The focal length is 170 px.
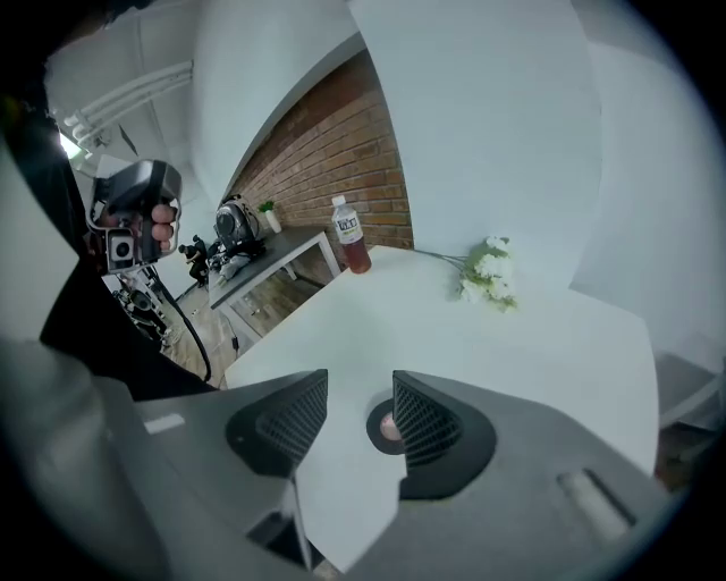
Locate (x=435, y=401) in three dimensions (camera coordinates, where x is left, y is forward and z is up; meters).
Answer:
(-0.034, 0.066, -0.052)

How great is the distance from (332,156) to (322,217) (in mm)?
406

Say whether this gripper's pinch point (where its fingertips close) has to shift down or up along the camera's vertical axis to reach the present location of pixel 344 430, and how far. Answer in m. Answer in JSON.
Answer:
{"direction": "down", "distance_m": 0.167}

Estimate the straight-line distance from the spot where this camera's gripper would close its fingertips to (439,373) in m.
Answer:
0.202

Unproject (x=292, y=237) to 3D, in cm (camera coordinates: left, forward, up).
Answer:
(46.4, 111.2, 33.9)

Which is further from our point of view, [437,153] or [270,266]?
[270,266]

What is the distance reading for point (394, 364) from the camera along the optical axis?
272 mm

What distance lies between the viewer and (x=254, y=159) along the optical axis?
1.071m

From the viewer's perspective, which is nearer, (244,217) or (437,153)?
(437,153)

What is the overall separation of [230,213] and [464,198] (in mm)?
1499

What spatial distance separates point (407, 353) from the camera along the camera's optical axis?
10.99 inches

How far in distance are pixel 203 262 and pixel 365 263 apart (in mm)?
5037

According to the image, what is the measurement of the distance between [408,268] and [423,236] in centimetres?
9.8

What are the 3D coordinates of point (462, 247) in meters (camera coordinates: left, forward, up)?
(-0.254, 0.379, 0.096)

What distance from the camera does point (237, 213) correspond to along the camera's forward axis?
3.619 feet

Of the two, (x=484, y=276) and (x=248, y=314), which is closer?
(x=484, y=276)

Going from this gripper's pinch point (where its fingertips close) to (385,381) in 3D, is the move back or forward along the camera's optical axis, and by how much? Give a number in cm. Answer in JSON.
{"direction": "forward", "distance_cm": 14.9}

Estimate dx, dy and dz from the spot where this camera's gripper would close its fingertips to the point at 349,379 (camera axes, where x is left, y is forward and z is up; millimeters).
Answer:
(9, 170, -109)

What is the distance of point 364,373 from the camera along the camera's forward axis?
0.276 meters

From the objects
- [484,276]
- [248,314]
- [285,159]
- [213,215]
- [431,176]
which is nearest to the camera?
[484,276]

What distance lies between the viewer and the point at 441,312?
314mm

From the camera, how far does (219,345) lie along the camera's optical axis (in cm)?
185.7

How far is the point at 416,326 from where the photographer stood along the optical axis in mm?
313

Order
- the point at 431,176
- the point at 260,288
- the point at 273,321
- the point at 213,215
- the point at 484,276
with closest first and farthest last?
the point at 484,276, the point at 431,176, the point at 273,321, the point at 260,288, the point at 213,215

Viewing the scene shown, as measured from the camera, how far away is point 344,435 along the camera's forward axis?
0.210 meters

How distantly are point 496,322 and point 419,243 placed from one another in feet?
0.960

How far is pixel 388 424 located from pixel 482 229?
407 mm
